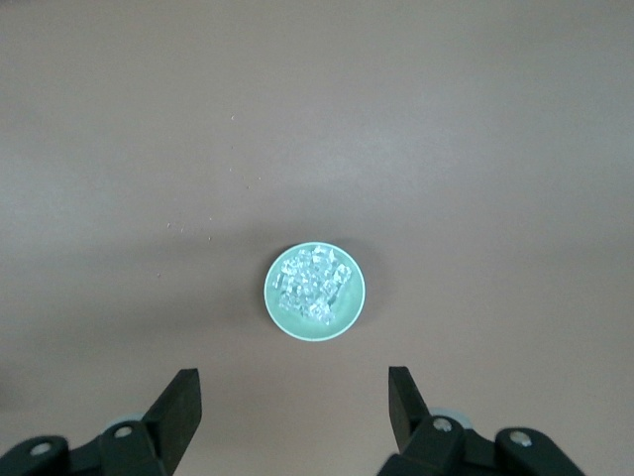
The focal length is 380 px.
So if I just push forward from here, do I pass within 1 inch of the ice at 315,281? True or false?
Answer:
False.
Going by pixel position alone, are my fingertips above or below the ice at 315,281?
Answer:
Below.
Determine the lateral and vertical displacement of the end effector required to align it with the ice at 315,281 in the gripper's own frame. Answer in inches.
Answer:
Right by 0.4 inches and down by 1.6 inches.
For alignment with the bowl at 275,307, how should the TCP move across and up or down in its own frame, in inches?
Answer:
Left by 1.8 inches and down by 3.1 inches.
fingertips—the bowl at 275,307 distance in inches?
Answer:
Around 14.9 inches.
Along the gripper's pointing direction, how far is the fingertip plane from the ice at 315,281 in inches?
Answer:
Around 14.6 inches.
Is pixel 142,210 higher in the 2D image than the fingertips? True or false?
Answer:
True.
